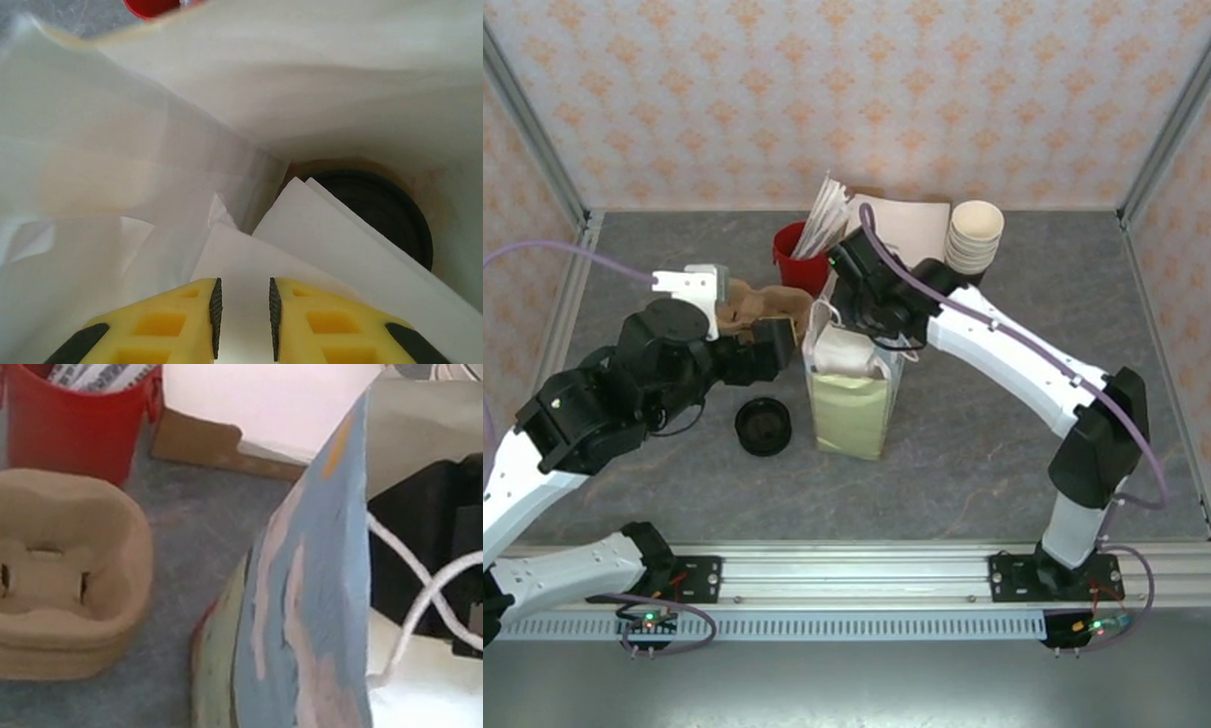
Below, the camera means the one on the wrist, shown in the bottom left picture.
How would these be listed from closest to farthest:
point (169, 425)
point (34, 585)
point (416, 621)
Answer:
point (416, 621)
point (34, 585)
point (169, 425)

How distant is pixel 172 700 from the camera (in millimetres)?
460

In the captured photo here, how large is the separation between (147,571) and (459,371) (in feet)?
0.917

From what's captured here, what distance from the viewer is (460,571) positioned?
208 mm

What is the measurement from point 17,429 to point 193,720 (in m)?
0.224

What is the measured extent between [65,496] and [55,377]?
112 millimetres

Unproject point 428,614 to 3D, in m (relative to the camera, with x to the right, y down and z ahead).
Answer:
(0.060, 0.022, 0.222)

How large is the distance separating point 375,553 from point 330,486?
0.040 metres

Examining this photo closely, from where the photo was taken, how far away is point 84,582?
42.9 centimetres

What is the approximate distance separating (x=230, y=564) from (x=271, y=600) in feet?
0.908

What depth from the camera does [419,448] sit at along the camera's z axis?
0.891 ft

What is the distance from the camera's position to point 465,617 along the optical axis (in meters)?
0.211

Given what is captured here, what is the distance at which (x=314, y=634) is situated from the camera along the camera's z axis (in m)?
0.214

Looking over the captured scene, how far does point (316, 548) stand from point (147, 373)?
0.276 metres

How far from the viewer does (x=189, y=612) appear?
49.7cm

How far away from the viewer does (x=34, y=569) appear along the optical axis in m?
0.421

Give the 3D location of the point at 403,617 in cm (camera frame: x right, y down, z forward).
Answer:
(5.4, 2.4, 23.0)

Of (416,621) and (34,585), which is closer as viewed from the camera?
(416,621)

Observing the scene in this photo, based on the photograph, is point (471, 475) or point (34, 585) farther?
point (34, 585)

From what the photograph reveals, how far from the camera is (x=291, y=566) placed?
235mm

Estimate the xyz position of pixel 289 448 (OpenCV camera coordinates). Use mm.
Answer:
(39, -77, 553)

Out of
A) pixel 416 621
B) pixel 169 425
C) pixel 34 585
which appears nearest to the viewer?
pixel 416 621
